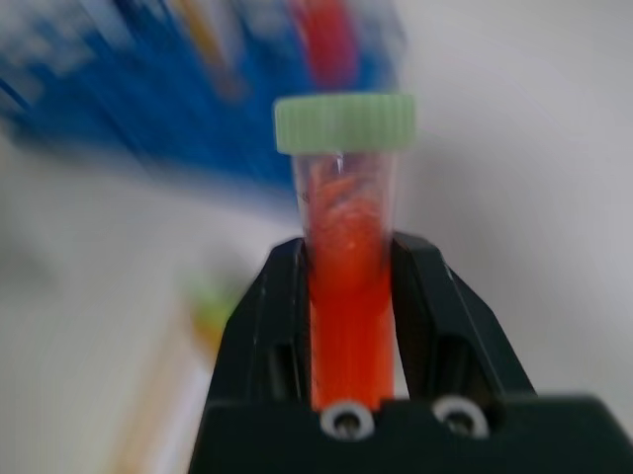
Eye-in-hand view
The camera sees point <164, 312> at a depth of 20.8 centimetres.
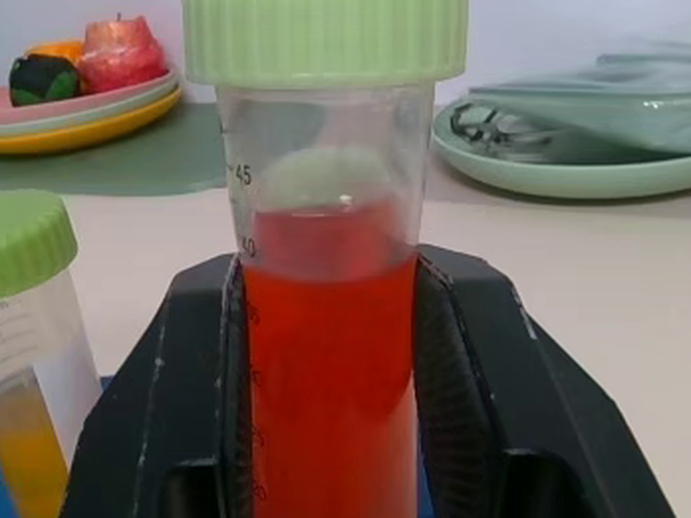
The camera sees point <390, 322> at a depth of 9.7 centimetres.
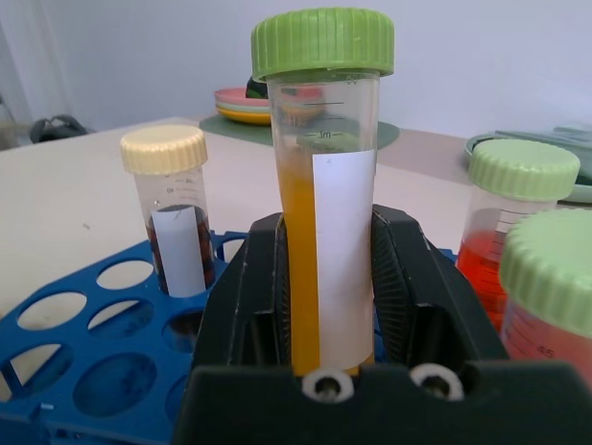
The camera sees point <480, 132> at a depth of 56.1 centimetres.
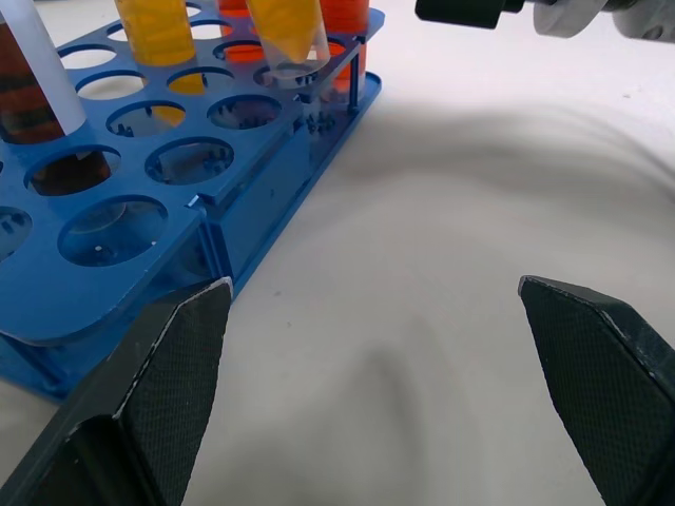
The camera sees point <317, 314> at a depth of 15.0 centimetres.
